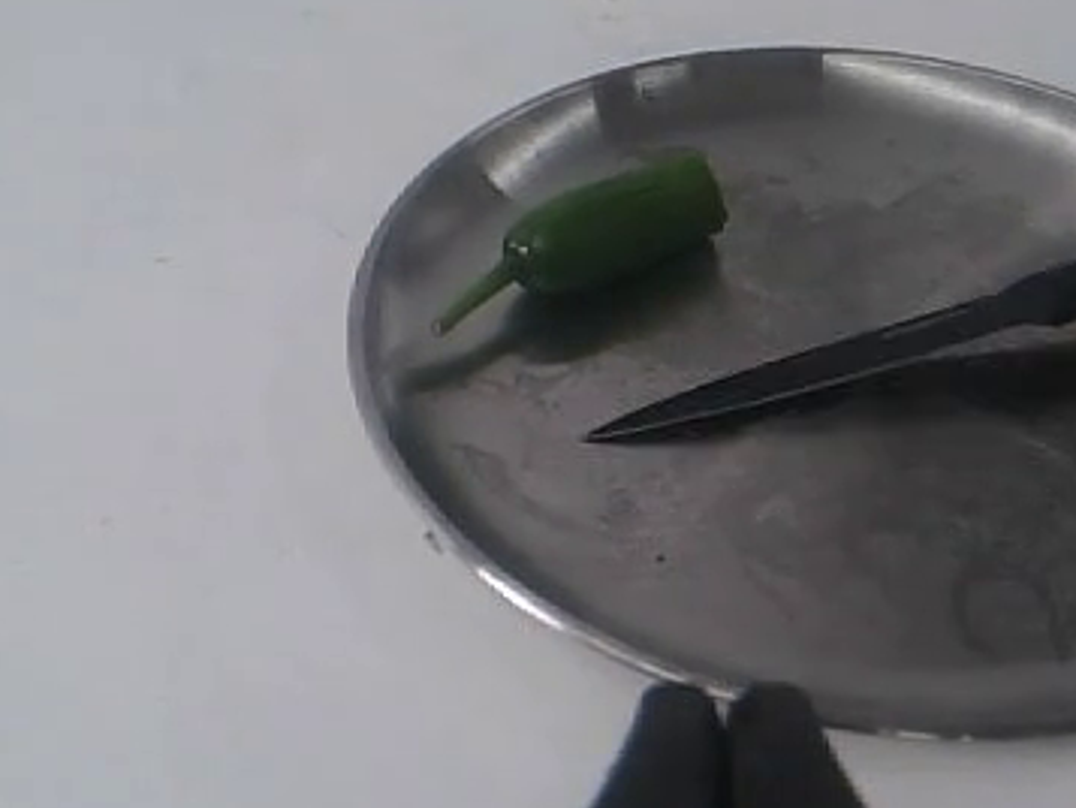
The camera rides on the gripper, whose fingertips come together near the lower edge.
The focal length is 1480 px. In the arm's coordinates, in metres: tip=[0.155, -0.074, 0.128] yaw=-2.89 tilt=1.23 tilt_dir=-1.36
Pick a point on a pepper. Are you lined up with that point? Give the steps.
Pepper: pixel (616, 221)
Spot straight below the gripper: below the picture
Offset right in the picture: about -0.013 m
Offset up in the picture: about 0.248 m
Picture right, in the arm's axes = (cos(yaw), sin(yaw)) = (cos(-2.89), sin(-2.89)) = (-0.969, -0.249)
Picture up, in the arm's axes = (-sin(yaw), cos(yaw)) = (0.249, -0.969)
Move = offset right * picture right + offset up * picture up = -0.013 * (-0.969, -0.249) + 0.248 * (0.249, -0.969) = (0.074, -0.237) m
Goal = tip + move = (0.155, -0.074) + (0.074, -0.237) = (0.229, -0.311) m
Distance to move = sqrt(0.074^2 + (-0.237)^2) = 0.248 m
Lined up (within 0.02 m)? 0.248 >= 0.02, so no
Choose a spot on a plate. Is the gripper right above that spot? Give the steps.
Plate: pixel (950, 619)
Spot straight below the gripper: below the picture
Offset right in the picture: about 0.061 m
Offset up in the picture: about 0.131 m
Picture right, in the arm's axes = (cos(yaw), sin(yaw)) = (cos(-2.89), sin(-2.89)) = (-0.969, -0.249)
Picture up, in the arm's axes = (-sin(yaw), cos(yaw)) = (0.249, -0.969)
Move = offset right * picture right + offset up * picture up = 0.061 * (-0.969, -0.249) + 0.131 * (0.249, -0.969) = (-0.026, -0.142) m
Goal = tip + move = (0.155, -0.074) + (-0.026, -0.142) = (0.129, -0.216) m
Distance to move = sqrt((-0.026)^2 + (-0.142)^2) = 0.144 m
Lined up (within 0.02 m)? 0.144 >= 0.02, so no
